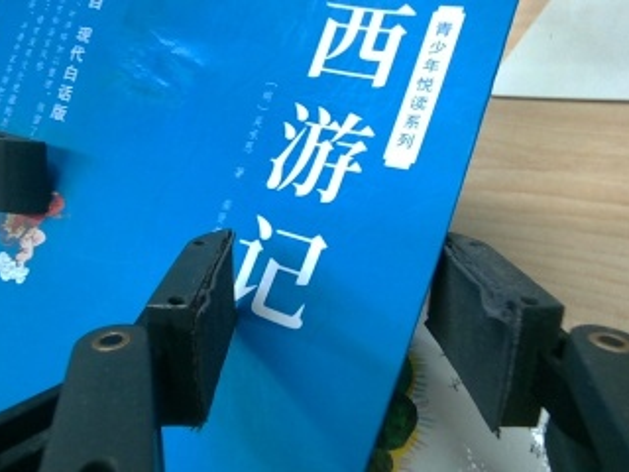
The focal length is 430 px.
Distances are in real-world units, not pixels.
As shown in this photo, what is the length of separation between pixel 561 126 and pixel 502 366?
156mm

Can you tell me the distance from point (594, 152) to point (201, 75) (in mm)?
154

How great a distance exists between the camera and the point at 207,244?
0.087 meters

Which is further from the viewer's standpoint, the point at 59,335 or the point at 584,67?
the point at 584,67

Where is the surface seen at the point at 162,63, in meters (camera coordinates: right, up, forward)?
(-0.051, 0.057, 0.139)

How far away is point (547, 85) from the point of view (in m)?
0.208

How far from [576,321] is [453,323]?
7.3 centimetres

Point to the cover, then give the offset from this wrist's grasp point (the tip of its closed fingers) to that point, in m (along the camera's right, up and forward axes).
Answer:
(177, 148), offset (-0.047, 0.034, 0.019)

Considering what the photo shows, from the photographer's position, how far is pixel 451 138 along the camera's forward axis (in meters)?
0.094

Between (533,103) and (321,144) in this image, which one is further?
(533,103)

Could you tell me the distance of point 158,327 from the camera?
6.6 centimetres

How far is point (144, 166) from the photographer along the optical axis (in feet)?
0.441

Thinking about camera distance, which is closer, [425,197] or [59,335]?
[425,197]

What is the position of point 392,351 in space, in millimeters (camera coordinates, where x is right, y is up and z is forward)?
(16, -24, 89)

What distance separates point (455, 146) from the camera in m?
0.093

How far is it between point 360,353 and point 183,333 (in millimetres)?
40

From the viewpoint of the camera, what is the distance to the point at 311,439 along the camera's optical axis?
9.1cm

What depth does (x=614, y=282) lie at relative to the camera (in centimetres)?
13.9
